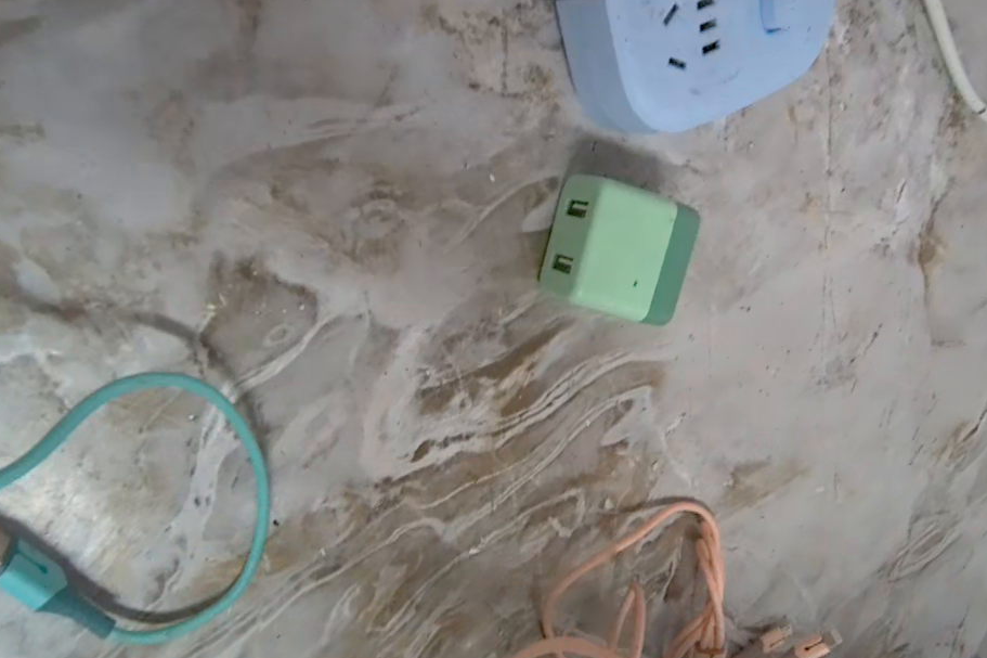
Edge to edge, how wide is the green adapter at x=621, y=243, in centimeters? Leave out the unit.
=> 5
